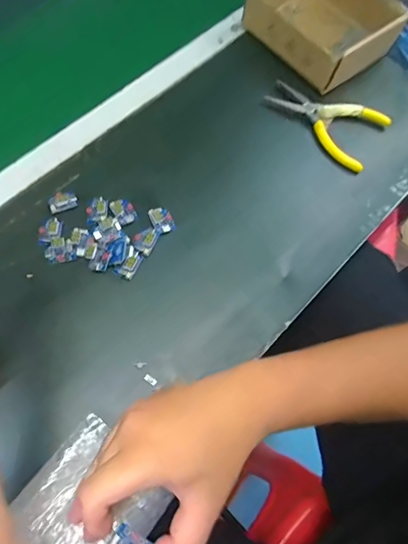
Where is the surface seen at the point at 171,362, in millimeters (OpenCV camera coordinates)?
(-32, 88, 380)

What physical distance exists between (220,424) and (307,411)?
7.1cm

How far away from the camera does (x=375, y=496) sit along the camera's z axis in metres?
0.395

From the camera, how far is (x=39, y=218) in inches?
16.71

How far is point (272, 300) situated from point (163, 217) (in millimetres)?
146

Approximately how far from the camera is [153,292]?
1.503 feet

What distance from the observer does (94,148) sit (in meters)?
0.465

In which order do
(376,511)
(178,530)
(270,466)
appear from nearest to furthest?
1. (178,530)
2. (376,511)
3. (270,466)

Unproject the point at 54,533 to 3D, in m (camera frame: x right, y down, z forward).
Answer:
(-0.114, 0.200, 0.289)

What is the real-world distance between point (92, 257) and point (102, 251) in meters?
0.013

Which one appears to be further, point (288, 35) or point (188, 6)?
point (188, 6)

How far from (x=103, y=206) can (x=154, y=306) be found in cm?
12.5

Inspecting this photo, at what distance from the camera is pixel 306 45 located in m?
0.510

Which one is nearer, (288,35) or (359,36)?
(288,35)

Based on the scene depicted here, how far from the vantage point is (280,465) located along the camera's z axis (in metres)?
0.777

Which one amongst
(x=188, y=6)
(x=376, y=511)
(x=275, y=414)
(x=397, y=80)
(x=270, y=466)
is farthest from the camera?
(x=188, y=6)

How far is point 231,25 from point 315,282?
0.406m

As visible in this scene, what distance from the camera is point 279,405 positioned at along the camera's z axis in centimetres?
29.9

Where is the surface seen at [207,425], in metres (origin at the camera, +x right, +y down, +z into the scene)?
(0.002, 0.107, 0.272)

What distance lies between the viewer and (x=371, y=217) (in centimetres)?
47.0

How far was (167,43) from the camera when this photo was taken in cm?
136.2

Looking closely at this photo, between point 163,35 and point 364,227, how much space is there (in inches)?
47.08

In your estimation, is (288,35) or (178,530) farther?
(288,35)
